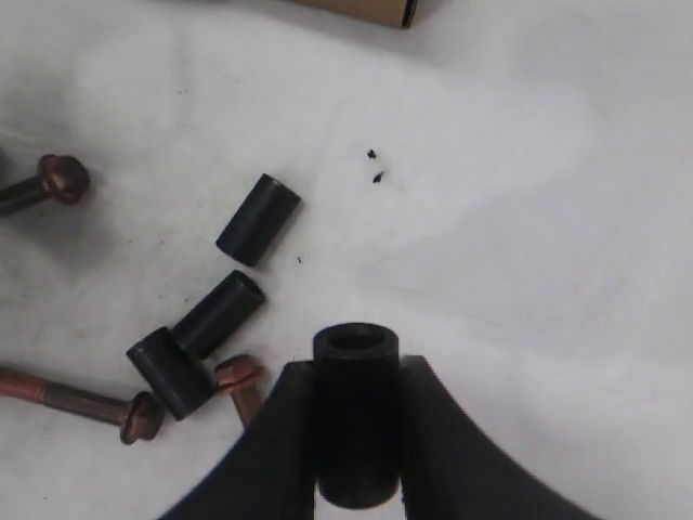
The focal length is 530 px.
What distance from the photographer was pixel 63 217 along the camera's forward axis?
205 millimetres

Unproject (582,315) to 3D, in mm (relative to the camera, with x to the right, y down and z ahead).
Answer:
(92, 31, 211)

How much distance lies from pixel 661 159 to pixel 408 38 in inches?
4.24

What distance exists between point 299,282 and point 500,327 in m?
0.08

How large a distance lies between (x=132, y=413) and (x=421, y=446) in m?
0.15

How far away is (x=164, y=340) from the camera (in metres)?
0.20

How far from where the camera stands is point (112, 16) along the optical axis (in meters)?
0.20

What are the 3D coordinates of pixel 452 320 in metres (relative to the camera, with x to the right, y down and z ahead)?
(0.041, 0.033, 0.211)

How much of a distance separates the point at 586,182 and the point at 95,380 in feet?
0.68

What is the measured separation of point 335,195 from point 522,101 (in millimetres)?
80

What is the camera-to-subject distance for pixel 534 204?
0.680 feet

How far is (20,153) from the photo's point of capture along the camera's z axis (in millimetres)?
203

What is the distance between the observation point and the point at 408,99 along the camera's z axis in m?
0.20

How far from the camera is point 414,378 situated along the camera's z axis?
102 millimetres

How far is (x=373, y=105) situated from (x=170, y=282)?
0.10 m

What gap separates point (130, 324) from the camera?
0.685ft

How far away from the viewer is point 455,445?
80 millimetres

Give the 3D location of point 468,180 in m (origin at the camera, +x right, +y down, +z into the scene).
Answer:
(0.047, -0.022, 0.206)
